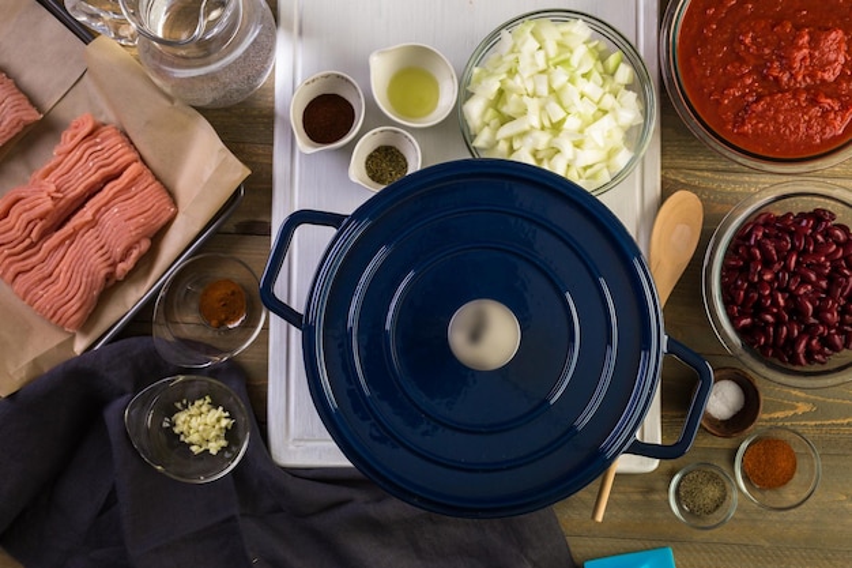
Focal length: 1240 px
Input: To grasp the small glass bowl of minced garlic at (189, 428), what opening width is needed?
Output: about 11.7 cm
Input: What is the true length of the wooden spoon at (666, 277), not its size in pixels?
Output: about 30.6 cm
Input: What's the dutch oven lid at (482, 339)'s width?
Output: about 27.2 cm
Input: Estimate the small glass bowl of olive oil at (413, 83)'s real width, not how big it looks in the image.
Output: about 7.4 cm
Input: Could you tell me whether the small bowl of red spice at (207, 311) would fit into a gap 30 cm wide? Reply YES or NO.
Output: YES
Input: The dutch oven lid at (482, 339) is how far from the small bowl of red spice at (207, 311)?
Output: about 33.1 cm
